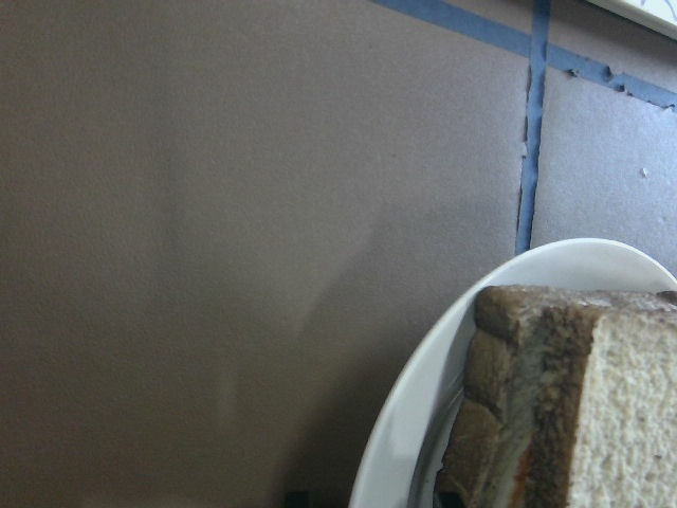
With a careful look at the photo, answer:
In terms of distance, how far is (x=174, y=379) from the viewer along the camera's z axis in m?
0.15

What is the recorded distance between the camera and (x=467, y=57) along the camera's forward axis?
196mm

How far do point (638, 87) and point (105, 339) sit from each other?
0.866 ft

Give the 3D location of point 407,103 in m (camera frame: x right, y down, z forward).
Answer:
(0.026, -0.058, 0.184)

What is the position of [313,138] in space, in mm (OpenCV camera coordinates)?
(-9, -40, 168)

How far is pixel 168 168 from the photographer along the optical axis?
0.482ft

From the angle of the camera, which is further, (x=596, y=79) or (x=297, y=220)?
(x=596, y=79)

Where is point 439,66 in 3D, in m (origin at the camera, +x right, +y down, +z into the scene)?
(0.039, -0.074, 0.190)

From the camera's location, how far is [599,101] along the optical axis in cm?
23.2

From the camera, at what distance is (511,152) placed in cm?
20.8

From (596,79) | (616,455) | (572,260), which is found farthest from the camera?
(596,79)

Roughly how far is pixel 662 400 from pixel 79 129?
0.631 feet

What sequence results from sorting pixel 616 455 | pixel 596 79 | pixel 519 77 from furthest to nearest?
pixel 596 79 > pixel 519 77 > pixel 616 455

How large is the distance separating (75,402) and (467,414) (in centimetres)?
11.9

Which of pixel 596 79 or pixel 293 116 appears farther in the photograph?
pixel 596 79

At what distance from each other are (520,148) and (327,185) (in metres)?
0.09

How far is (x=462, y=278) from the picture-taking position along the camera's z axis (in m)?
0.20

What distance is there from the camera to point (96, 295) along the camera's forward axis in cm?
13.9

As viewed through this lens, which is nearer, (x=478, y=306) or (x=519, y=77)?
(x=478, y=306)

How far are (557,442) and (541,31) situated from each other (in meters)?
0.17

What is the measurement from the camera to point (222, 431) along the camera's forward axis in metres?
0.16

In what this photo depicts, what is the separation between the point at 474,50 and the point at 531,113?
0.04 meters

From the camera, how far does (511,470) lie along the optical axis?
0.488ft
